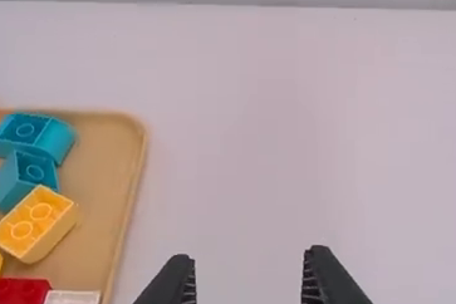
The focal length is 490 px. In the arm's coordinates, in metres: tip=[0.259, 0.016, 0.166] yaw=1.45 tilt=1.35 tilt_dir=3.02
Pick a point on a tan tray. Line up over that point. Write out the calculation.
Tan tray: pixel (133, 156)
Spot straight below the gripper: below the picture
Error right in the picture ~ -0.089 m
Error up in the picture ~ 0.221 m
Picture right, in the arm's axes = (cos(yaw), sin(yaw)) = (cos(1.45), sin(1.45)) = (0.121, 0.993)
Picture up, in the arm's axes = (-sin(yaw), cos(yaw)) = (-0.993, 0.121)
Move = error right * picture right + error up * picture up = -0.089 * (0.121, 0.993) + 0.221 * (-0.993, 0.121) = (-0.230, -0.062) m
Target = tip + move = (0.259, 0.016) + (-0.230, -0.062) = (0.029, -0.046) m
Length of the move = sqrt((-0.230)**2 + (-0.062)**2) = 0.238 m
Lined up before the move (within 0.02 m)? 0.238 >= 0.02, so no
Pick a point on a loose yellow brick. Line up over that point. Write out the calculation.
Loose yellow brick: pixel (34, 224)
Spot straight below the gripper: below the picture
Error right in the picture ~ -0.138 m
Error up in the picture ~ 0.144 m
Picture right, in the arm's axes = (cos(yaw), sin(yaw)) = (cos(1.45), sin(1.45)) = (0.121, 0.993)
Picture up, in the arm's axes = (-sin(yaw), cos(yaw)) = (-0.993, 0.121)
Move = error right * picture right + error up * picture up = -0.138 * (0.121, 0.993) + 0.144 * (-0.993, 0.121) = (-0.160, -0.120) m
Target = tip + move = (0.259, 0.016) + (-0.160, -0.120) = (0.099, -0.104) m
Length of the move = sqrt((-0.160)**2 + (-0.120)**2) = 0.200 m
Lined up before the move (within 0.02 m)? 0.200 >= 0.02, so no
